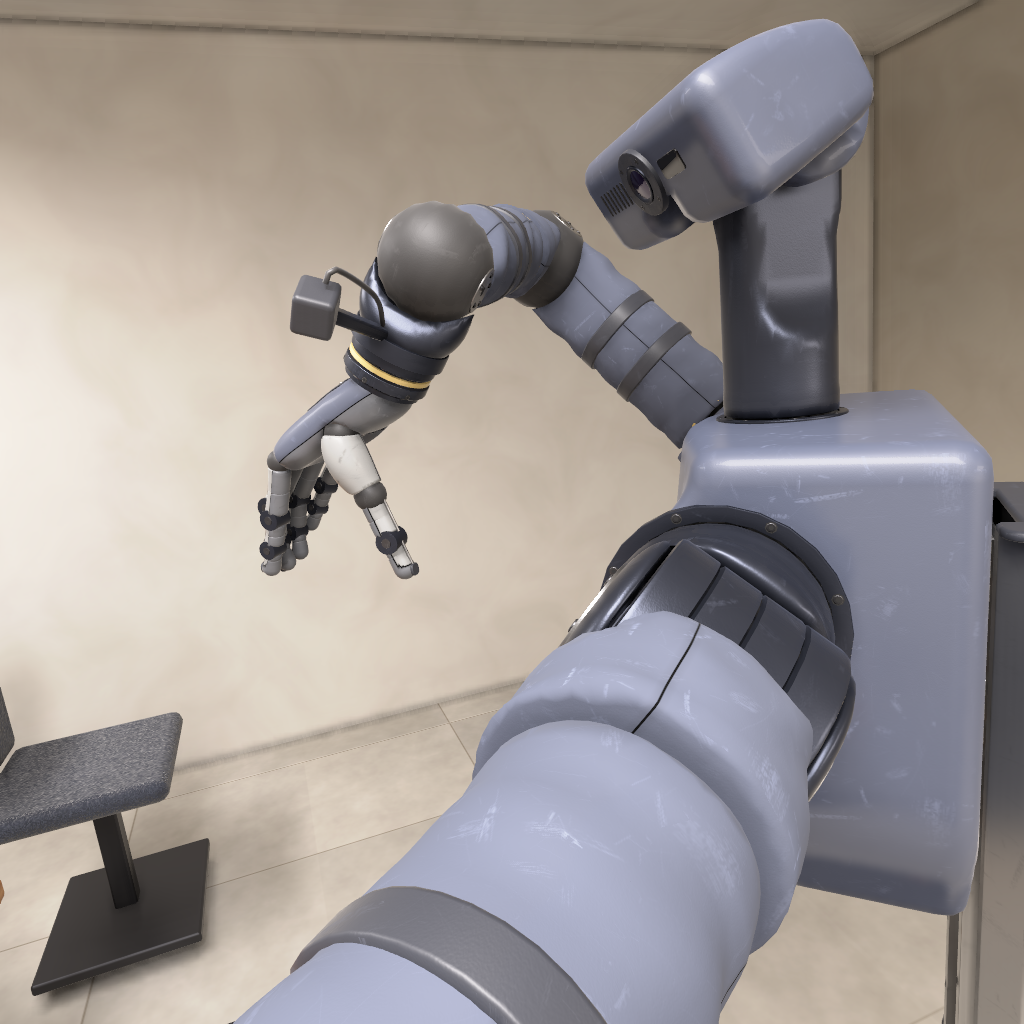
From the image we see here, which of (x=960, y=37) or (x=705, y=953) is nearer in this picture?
(x=705, y=953)

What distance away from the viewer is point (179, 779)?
2815 mm

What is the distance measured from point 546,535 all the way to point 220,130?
6.627ft

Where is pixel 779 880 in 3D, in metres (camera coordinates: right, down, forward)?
(0.076, 0.105, 0.204)

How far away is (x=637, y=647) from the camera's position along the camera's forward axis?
234 mm

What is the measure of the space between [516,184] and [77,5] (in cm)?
157.2

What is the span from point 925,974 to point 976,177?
305.0 centimetres

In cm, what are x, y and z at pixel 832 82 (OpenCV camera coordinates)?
(15.7, -21.1, 35.2)

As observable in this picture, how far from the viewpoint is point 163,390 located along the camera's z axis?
8.653 feet

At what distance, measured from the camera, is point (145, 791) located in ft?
5.954

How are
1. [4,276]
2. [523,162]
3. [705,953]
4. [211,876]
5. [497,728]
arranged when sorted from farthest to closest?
[523,162] → [4,276] → [211,876] → [497,728] → [705,953]

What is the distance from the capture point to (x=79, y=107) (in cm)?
241.0

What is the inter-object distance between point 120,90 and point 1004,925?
10.115 ft

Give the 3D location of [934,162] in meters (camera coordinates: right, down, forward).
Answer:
(1.904, -1.575, 3.237)

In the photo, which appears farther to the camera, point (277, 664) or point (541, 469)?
point (541, 469)

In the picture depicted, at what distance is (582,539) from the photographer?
10.933ft

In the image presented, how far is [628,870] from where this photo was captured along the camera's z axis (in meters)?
0.167

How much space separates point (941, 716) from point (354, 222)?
283.1 cm

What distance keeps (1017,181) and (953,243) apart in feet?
1.113

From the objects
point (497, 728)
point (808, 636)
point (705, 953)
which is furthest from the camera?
point (808, 636)

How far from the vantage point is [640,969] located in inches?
5.97

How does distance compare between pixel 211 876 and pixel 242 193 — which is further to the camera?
pixel 242 193

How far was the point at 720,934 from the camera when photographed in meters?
0.178
